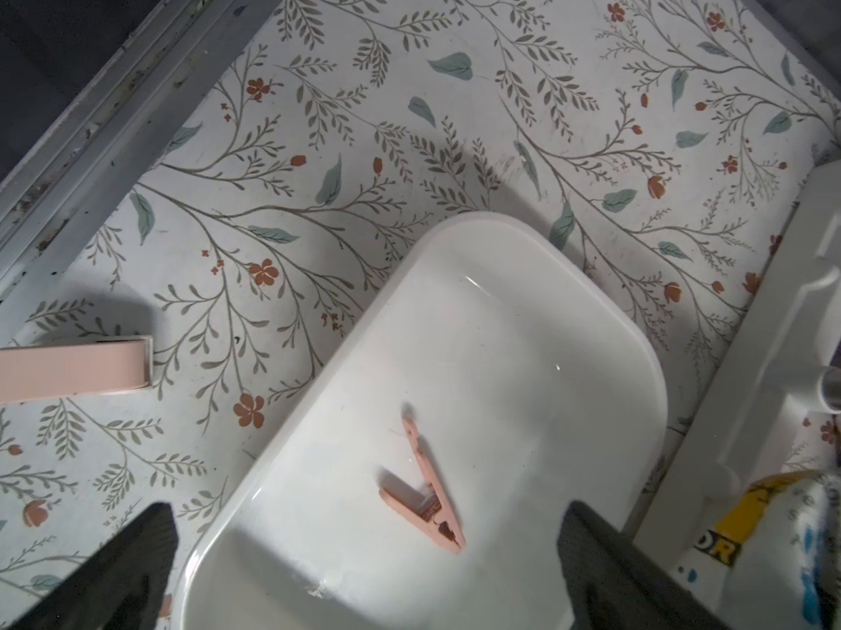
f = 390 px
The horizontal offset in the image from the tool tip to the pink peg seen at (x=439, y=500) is 4.4 centimetres right.
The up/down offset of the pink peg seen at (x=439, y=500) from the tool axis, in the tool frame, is 11.3 centimetres down.
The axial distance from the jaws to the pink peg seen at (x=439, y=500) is 9.3 centimetres.
